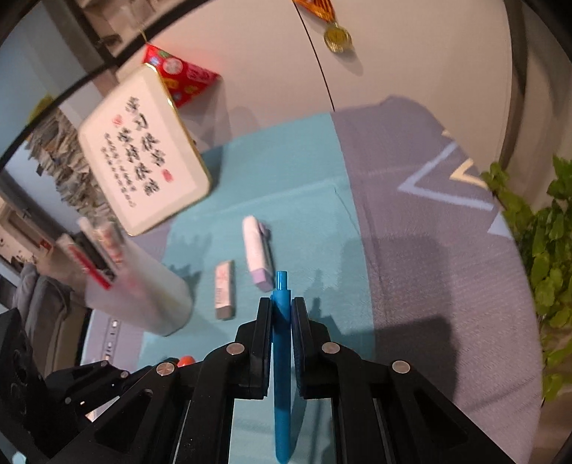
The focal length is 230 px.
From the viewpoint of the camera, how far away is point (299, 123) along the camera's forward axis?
1.172 feet

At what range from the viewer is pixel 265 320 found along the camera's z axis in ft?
0.317

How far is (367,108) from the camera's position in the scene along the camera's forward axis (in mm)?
327

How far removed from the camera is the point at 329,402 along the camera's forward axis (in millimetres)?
126

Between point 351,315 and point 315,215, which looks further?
point 315,215

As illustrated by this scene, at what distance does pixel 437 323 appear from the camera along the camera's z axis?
13.1 cm

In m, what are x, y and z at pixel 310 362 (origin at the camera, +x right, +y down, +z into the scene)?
(0.009, 0.046, 0.072)

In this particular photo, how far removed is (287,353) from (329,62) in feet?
1.782

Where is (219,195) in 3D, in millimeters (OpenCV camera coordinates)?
(-93, -53, 311)

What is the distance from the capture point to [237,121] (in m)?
0.563

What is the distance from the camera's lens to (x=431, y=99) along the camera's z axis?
413 mm

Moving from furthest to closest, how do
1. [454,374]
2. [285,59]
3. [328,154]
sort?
[285,59] → [328,154] → [454,374]

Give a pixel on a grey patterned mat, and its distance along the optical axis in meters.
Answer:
[431,251], 0.164 meters

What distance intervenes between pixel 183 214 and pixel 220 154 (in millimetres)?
140

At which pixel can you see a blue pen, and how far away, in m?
[282,362], 0.112 m

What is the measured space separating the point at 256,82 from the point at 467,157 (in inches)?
18.68

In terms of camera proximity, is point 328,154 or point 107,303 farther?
point 328,154

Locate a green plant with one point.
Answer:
[550, 232]

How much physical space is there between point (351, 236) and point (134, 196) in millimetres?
326

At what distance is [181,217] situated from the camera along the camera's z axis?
31.7 centimetres
